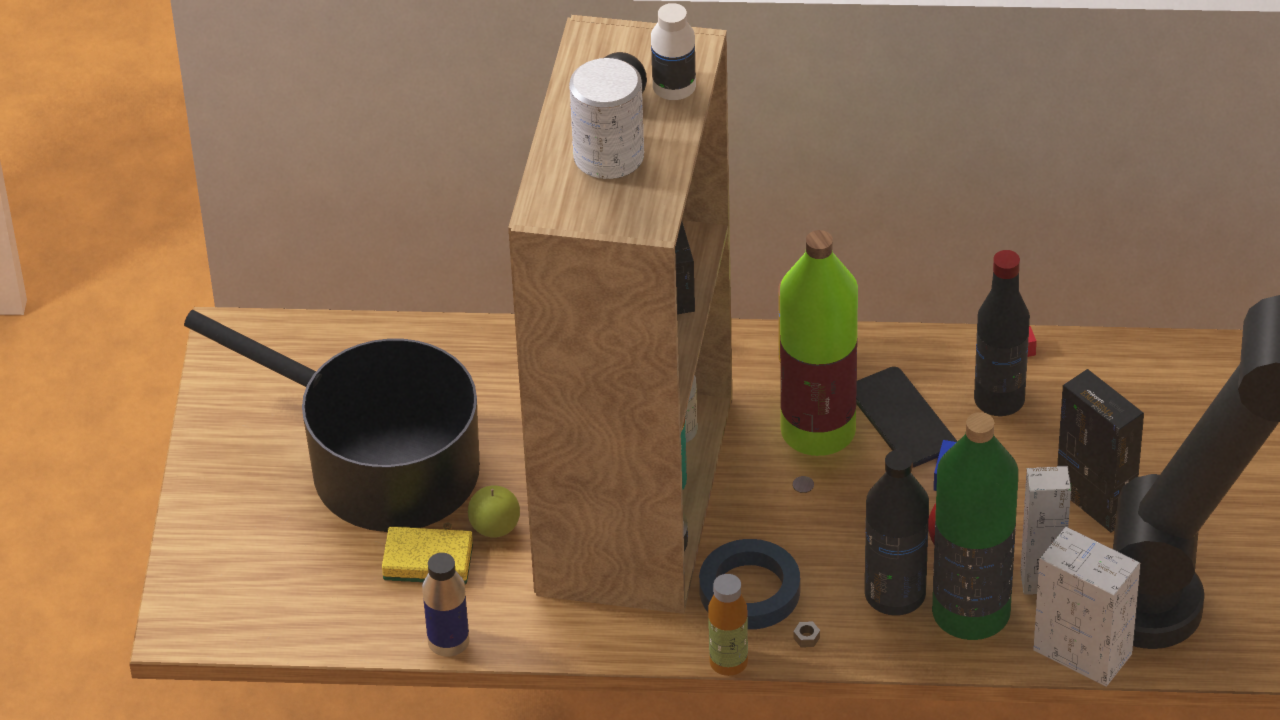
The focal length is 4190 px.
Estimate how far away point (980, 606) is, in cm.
463.1
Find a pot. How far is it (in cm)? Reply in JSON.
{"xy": [380, 426], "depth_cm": 491.3}
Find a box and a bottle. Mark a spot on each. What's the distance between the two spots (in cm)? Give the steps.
Box: at (1086, 606), depth ≈ 454.9 cm
Bottle: at (975, 533), depth ≈ 454.1 cm
Gap in the image plane ≈ 14.5 cm
Depth gap = 454.9 - 454.1 = 0.8 cm
Straight-line distance = √(gap in the image plane² + depth gap²) = √(14.5² + 0.8²) = 14.5 cm
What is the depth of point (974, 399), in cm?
491.9
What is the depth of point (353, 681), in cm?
468.4
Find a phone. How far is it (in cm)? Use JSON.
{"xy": [902, 415], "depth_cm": 489.7}
